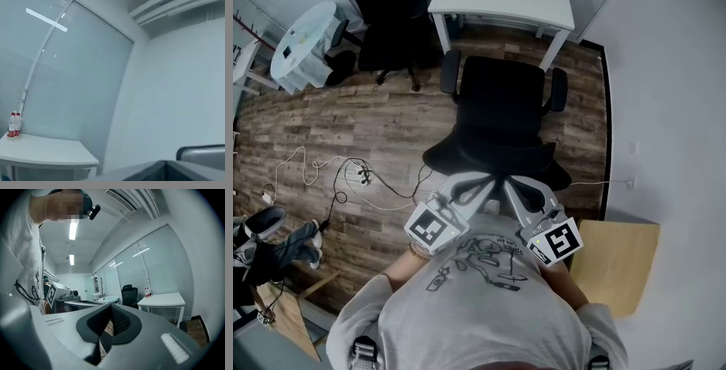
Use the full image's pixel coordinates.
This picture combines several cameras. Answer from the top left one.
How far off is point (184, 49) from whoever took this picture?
1.3 m

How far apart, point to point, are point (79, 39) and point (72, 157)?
1.3 m

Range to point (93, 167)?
1.0 m

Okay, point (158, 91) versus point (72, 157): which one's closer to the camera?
Point (72, 157)

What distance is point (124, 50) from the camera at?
1.9 m

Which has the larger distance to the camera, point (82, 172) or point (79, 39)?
Point (79, 39)

